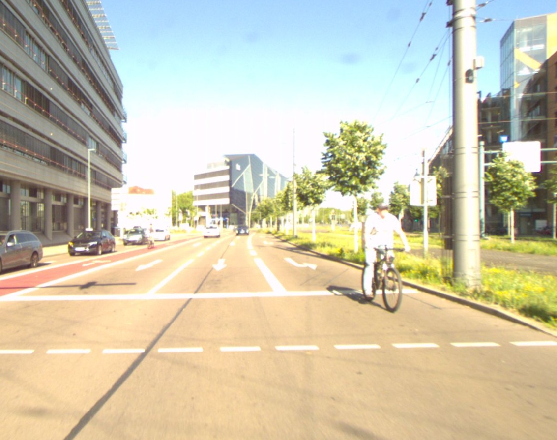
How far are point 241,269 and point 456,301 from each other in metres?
8.31

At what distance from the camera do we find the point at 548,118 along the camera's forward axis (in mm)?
70786

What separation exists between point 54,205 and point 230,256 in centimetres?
1647

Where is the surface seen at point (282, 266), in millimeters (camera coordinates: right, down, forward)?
(-74, 1776, 17522)

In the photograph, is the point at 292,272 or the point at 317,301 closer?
the point at 317,301

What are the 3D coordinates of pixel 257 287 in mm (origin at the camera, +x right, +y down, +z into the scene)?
(-673, 1769, 11832)

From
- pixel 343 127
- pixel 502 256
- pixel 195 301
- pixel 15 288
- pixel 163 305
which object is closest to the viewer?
pixel 163 305

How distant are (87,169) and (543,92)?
6206cm

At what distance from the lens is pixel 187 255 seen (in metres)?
24.2

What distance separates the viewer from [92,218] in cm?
3950

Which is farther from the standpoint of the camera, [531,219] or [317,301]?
[531,219]

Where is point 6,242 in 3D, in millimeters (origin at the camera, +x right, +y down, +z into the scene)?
(-9482, 765, 13784)

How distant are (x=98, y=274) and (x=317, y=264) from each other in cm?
857

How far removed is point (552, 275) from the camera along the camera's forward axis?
1745 centimetres

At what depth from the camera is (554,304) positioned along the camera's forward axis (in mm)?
9668

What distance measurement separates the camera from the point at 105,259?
21257mm

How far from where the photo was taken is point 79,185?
36178mm

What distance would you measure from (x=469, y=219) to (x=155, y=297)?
22.2 feet

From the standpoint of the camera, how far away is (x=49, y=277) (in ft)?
44.1

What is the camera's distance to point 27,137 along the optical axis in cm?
2477

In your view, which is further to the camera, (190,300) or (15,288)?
(15,288)

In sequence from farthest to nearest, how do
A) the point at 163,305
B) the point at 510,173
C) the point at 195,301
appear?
the point at 510,173
the point at 195,301
the point at 163,305

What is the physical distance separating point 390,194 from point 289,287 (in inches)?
1816
